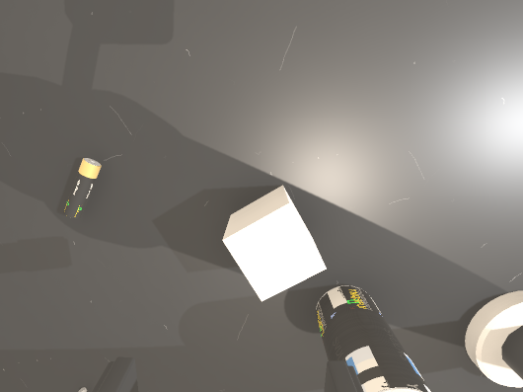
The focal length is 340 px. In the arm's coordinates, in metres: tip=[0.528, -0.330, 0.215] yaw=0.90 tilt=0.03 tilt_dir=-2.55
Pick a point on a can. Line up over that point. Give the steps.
Can: pixel (381, 371)
Spot straight below the gripper: (245, 260)
Gap right in the picture ≈ 0.082 m
Gap up in the picture ≈ -0.049 m
Picture right, in the arm's axes = (cos(yaw), sin(yaw)) = (cos(0.90), sin(0.90)) = (0.622, 0.783)
Picture up, in the arm's axes = (-sin(yaw), cos(yaw)) = (-0.783, 0.622)
Move = gap right × picture right + gap up × picture up = 0.082 × (0.622, 0.783) + (-0.049) × (-0.783, 0.622) = (0.089, 0.034) m
Goal = tip + move = (0.528, -0.330) + (0.089, 0.034) = (0.617, -0.296) m
Length of the move = √(0.089² + 0.034²) = 0.095 m
Lined up to begin with (within 0.02 m)? 0.095 ≥ 0.02, so no
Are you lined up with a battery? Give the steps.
Battery: pixel (82, 188)
Spot straight below the gripper: (245, 260)
Gap right in the picture ≈ -0.134 m
Gap up in the picture ≈ 0.038 m
Picture right, in the arm's axes = (cos(yaw), sin(yaw)) = (cos(0.90), sin(0.90)) = (0.622, 0.783)
Picture up, in the arm's axes = (-sin(yaw), cos(yaw)) = (-0.783, 0.622)
Move = gap right × picture right + gap up × picture up = -0.134 × (0.622, 0.783) + 0.038 × (-0.783, 0.622) = (-0.113, -0.081) m
Goal = tip + move = (0.528, -0.330) + (-0.113, -0.081) = (0.415, -0.411) m
Length of the move = √((-0.113)² + (-0.081)²) = 0.139 m
Lined up (within 0.02 m)? 0.139 ≥ 0.02, so no
